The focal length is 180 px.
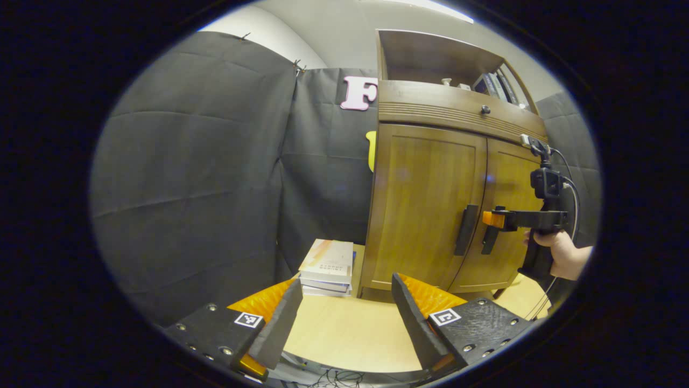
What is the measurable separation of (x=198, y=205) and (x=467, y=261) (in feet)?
3.117

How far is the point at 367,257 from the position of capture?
42.0 centimetres

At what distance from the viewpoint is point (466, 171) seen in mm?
305

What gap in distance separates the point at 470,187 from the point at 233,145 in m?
0.900

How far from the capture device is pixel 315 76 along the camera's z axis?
0.885m

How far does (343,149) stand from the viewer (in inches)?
36.45

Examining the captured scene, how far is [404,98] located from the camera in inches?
12.36

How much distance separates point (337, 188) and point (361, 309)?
71.2 cm

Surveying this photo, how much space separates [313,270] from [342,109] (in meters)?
0.930

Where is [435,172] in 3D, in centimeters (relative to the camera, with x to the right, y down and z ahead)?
(19.9, -5.7, 32.9)

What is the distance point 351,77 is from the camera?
2.782ft

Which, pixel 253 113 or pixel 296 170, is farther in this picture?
pixel 296 170

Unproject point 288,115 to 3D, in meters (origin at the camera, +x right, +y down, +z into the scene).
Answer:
(-0.359, -0.600, 0.976)

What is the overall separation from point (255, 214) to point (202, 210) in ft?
1.121

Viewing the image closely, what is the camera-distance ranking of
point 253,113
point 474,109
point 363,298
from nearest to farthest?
point 474,109 → point 363,298 → point 253,113

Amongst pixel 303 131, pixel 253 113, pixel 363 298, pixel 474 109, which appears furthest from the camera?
pixel 303 131

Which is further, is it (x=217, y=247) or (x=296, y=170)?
(x=296, y=170)

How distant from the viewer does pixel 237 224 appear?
74.0 centimetres

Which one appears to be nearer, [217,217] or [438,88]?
[438,88]

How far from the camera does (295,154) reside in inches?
39.63

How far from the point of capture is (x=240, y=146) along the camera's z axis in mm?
694

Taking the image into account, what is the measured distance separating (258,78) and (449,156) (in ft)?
3.222

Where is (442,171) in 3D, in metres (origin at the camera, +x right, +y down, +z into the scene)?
(0.213, -0.061, 0.324)
